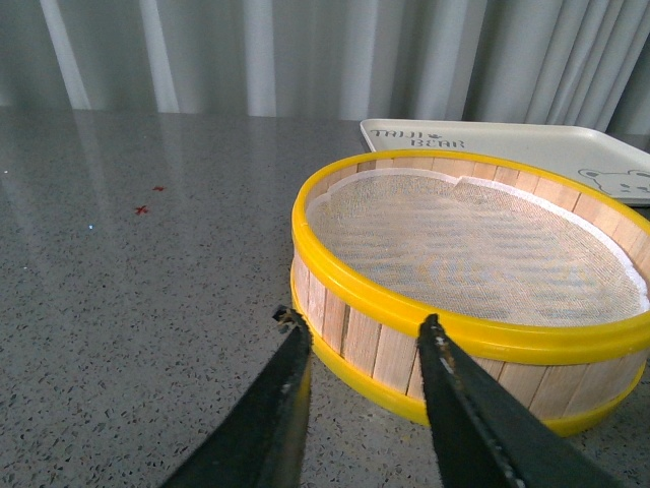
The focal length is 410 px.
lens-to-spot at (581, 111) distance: 0.675 m
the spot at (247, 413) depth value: 0.069 m
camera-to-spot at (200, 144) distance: 0.541 m
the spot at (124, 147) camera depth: 0.519 m
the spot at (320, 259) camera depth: 0.203 m
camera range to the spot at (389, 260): 0.268 m
